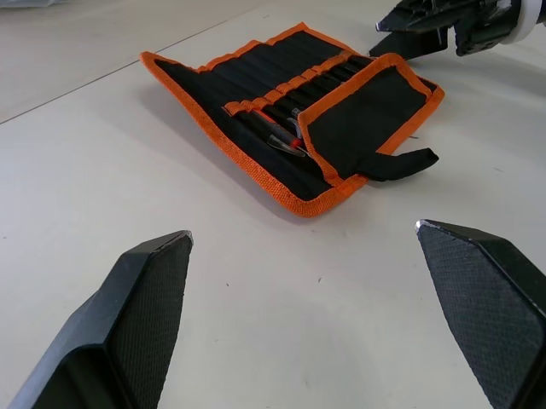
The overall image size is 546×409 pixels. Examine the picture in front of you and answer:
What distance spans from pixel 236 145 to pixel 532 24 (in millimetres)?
253

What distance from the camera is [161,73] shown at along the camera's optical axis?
225mm

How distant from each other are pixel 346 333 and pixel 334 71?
0.727 feet

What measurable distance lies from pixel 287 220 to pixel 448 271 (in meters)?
0.109

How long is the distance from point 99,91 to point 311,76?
0.163 m

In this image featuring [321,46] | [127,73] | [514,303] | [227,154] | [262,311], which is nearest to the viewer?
[514,303]

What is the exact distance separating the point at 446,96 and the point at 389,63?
6.5cm

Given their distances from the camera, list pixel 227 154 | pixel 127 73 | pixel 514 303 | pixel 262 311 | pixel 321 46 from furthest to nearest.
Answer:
pixel 321 46 → pixel 127 73 → pixel 227 154 → pixel 262 311 → pixel 514 303

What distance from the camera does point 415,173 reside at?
0.220m

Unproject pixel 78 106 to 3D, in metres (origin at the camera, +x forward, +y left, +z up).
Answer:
(0.225, 0.132, 0.065)

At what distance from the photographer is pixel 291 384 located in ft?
0.434

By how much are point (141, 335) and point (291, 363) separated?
8.9cm

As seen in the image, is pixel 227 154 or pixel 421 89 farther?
pixel 421 89

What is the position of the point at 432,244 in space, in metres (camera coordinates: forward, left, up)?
(0.091, -0.044, -0.011)

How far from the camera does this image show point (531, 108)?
0.986 feet

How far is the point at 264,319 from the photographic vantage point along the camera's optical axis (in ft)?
0.486

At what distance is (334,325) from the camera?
0.151 metres

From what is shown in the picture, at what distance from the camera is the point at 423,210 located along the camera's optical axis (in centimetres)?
20.4

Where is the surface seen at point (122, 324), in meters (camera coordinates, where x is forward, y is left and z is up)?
(0.060, 0.027, -0.022)

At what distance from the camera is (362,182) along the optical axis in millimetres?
214

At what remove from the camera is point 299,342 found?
0.472 feet

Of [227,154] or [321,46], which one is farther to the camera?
[321,46]

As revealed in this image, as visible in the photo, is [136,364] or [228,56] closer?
[136,364]
